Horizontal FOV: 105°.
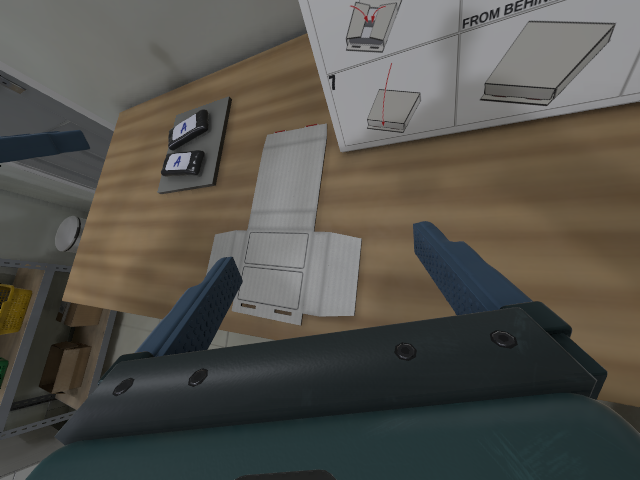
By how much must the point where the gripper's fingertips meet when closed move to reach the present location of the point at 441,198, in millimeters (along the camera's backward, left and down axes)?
(-129, -139, -57)

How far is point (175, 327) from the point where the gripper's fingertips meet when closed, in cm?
8.5

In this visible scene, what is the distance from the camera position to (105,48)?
1.734 feet

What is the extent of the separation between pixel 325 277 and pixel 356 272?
4.2 centimetres

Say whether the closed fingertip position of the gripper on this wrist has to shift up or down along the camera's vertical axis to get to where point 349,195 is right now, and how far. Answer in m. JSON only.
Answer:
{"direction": "up", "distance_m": 0.069}

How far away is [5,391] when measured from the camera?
1.261 m

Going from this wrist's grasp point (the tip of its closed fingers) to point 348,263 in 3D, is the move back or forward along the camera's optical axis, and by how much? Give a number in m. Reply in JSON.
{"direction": "forward", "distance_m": 0.154}

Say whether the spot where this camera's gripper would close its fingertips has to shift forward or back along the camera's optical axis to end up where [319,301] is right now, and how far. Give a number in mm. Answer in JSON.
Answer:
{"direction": "forward", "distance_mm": 158}

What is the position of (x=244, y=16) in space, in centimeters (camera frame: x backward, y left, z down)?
(-44.4, 13.7, -40.6)

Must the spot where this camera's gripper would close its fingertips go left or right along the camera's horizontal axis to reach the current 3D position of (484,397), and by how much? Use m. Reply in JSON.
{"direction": "right", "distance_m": 0.029}

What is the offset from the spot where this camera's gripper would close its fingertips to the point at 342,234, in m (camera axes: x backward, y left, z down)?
(-0.170, -0.028, -0.016)

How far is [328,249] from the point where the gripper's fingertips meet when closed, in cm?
17.1

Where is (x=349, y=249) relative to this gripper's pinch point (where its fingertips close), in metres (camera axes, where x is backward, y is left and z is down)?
(-0.158, -0.036, 0.003)

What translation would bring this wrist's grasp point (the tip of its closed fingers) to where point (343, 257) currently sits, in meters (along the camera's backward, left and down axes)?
(-0.159, -0.028, 0.013)

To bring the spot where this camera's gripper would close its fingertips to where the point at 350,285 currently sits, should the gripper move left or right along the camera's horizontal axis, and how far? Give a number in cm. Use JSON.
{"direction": "right", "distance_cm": 3.6}

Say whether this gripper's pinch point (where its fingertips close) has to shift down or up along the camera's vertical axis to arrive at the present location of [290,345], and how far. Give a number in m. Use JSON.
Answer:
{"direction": "down", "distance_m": 0.019}

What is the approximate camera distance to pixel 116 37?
0.503 meters

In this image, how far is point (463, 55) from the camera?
0.237 m

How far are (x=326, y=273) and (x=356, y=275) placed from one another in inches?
1.58

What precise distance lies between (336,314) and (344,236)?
0.098 metres
